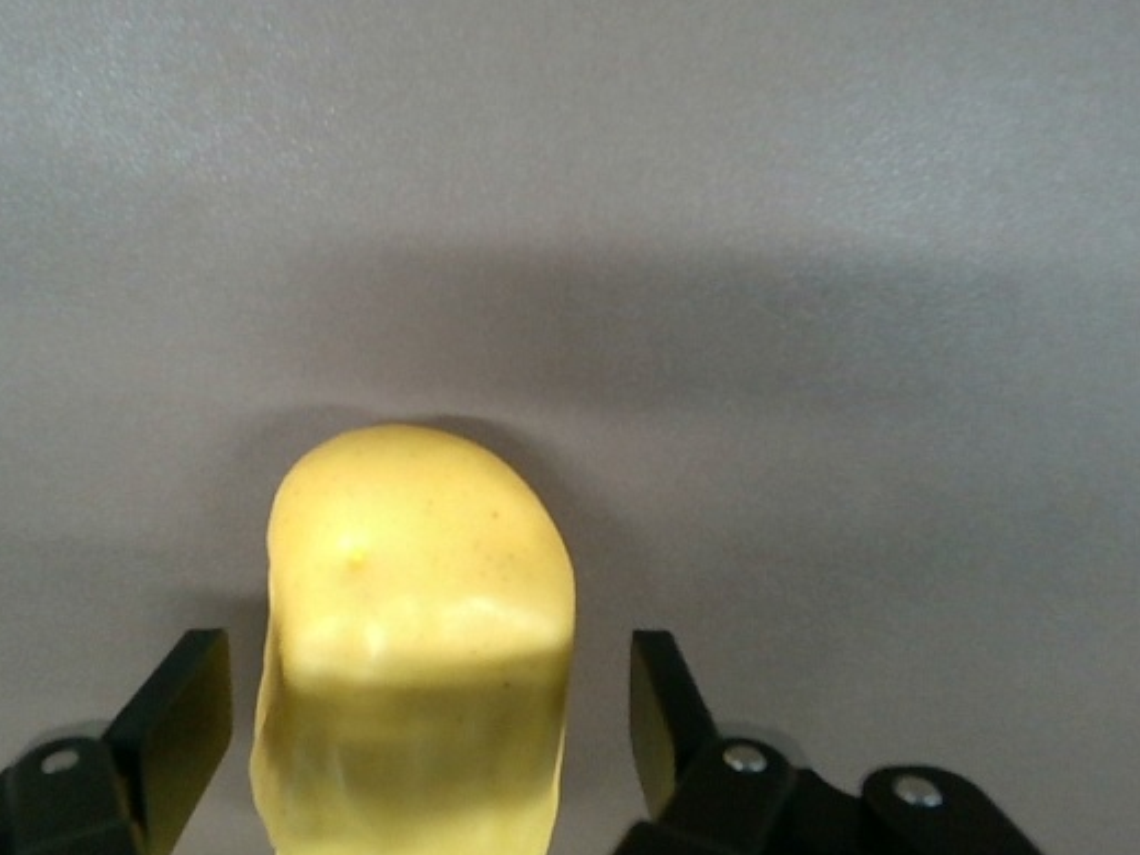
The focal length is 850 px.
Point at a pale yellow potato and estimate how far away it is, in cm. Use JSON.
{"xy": [420, 579], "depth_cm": 12.8}
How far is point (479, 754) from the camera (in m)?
0.132
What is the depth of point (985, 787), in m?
0.184
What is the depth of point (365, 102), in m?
0.156
